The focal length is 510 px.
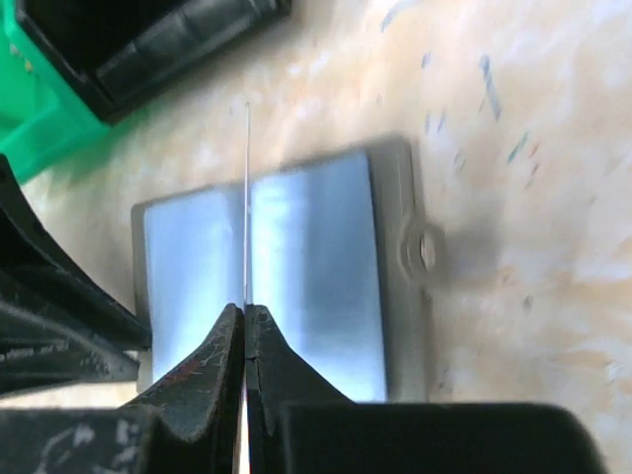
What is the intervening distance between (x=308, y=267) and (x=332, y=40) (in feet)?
0.34

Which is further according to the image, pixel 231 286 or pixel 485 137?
pixel 231 286

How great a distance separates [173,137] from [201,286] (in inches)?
3.50

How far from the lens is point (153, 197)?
281 millimetres

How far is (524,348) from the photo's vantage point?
176mm

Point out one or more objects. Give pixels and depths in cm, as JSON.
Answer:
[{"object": "thin credit card", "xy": [246, 194], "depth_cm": 24.6}]

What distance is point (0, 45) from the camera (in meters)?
0.35

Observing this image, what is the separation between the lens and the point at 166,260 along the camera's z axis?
265 millimetres

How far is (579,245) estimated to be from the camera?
17.3 cm

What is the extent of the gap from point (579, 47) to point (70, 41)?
22.7 centimetres

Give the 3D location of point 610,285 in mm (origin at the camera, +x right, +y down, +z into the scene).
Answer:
(90, 15, 167)

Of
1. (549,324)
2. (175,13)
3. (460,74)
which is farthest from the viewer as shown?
(175,13)

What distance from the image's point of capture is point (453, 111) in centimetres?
20.1

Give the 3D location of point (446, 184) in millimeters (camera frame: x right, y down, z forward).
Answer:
(48, -20, 198)

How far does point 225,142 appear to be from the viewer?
0.849 ft

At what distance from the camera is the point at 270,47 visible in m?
0.25

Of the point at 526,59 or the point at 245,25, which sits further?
the point at 245,25

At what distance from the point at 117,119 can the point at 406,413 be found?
0.26 m
